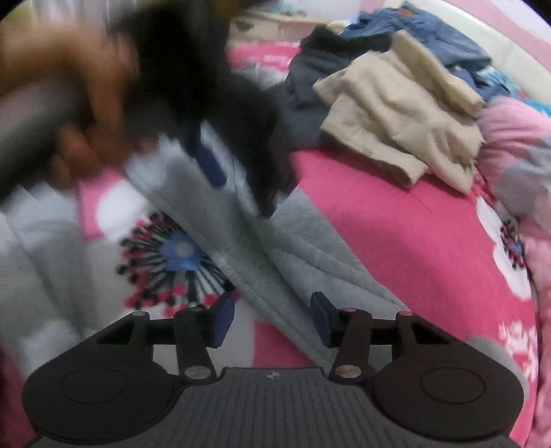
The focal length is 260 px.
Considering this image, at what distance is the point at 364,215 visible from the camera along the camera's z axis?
29.1cm

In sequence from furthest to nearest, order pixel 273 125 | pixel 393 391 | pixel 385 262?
pixel 385 262 → pixel 273 125 → pixel 393 391

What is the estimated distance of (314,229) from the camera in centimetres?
24.2

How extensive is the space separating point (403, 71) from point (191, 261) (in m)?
0.424

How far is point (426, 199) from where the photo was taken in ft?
1.050

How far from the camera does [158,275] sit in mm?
216

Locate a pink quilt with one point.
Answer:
(517, 145)

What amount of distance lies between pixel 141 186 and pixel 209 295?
155 mm

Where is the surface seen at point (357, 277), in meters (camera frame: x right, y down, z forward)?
(0.070, 0.033, 0.217)

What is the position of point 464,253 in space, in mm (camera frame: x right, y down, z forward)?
(252, 18, 279)

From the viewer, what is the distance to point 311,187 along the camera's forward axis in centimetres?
30.1

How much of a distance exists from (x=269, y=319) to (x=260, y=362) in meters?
0.037

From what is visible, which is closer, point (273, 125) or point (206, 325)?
point (206, 325)

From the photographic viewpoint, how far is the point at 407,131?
0.306 m

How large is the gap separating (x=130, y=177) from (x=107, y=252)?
0.101 meters

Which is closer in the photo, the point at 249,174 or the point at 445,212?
the point at 249,174

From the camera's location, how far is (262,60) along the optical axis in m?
0.557

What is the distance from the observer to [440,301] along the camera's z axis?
9.65 inches
